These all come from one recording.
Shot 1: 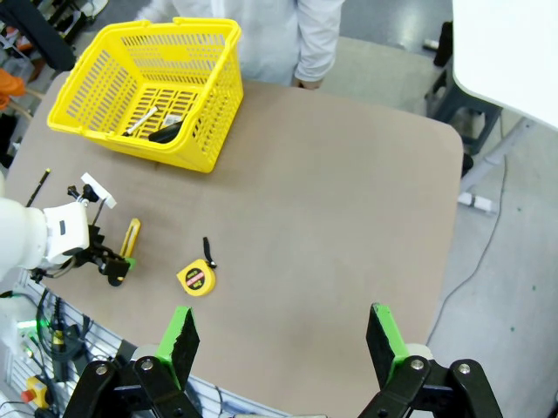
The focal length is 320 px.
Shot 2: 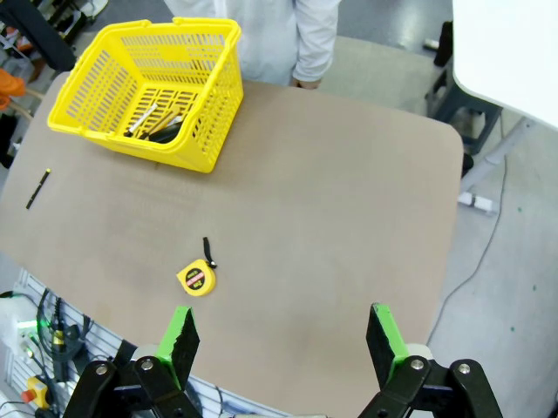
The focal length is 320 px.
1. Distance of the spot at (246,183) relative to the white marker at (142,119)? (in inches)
~11.5 in.
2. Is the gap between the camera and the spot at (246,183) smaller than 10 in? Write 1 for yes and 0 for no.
0
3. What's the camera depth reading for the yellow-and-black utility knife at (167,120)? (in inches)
~25.1 in.
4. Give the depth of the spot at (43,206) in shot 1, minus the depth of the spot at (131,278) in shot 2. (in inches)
3.5 in.
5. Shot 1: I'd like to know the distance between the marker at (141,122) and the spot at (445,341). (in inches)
~57.2 in.
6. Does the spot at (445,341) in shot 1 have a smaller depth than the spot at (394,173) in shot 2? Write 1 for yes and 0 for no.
0
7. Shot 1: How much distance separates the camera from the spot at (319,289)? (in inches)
~20.4 in.
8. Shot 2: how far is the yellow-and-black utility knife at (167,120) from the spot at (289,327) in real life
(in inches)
~19.3 in.
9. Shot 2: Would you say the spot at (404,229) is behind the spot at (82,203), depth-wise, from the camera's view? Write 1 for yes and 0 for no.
0
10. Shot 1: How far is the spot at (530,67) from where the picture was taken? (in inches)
~22.2 in.
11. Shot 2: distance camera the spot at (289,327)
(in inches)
~20.1 in.
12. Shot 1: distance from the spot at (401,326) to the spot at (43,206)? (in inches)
~34.1 in.
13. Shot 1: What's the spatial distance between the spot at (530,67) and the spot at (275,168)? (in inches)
~28.6 in.
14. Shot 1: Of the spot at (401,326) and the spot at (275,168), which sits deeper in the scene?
The spot at (275,168).
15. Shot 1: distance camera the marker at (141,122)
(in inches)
~25.1 in.
